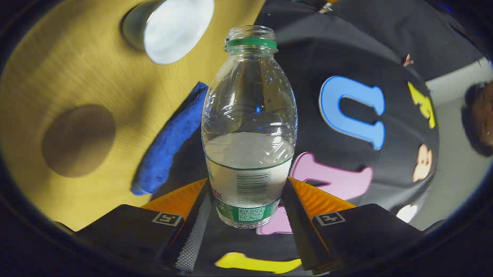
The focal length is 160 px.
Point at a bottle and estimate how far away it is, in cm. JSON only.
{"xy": [250, 106], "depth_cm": 9.0}
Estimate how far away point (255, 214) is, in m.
0.116
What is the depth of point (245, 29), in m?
0.086
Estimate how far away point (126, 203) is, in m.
0.198
